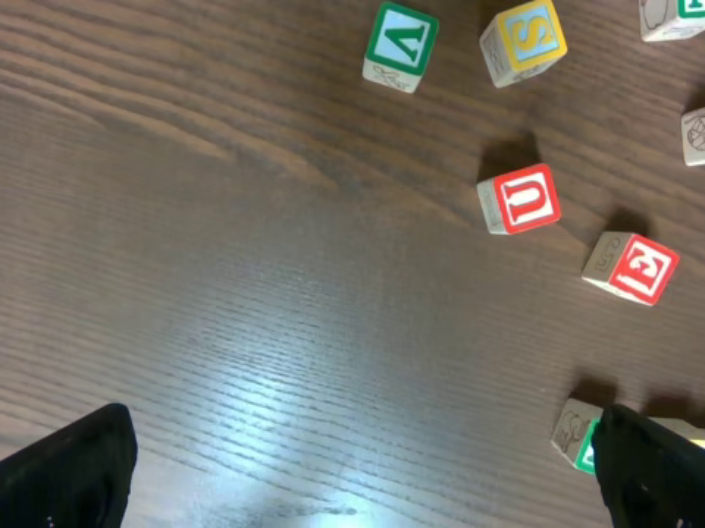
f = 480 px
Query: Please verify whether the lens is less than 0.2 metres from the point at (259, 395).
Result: nope
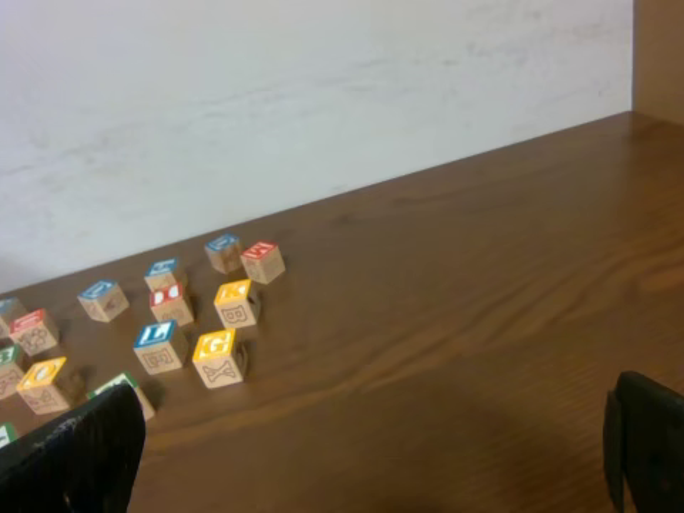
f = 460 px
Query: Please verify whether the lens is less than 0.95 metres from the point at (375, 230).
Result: yep
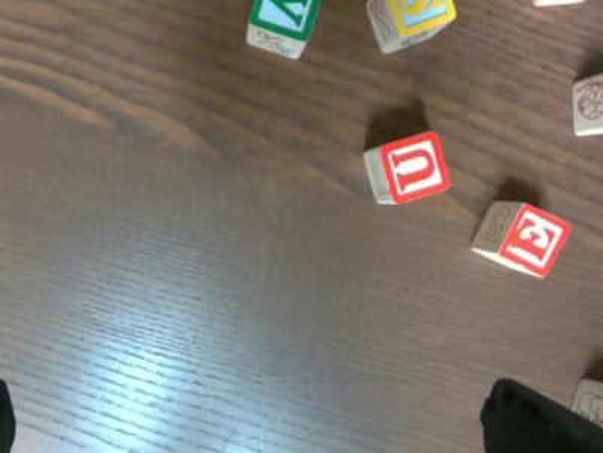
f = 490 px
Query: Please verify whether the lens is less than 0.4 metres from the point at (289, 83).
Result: yep
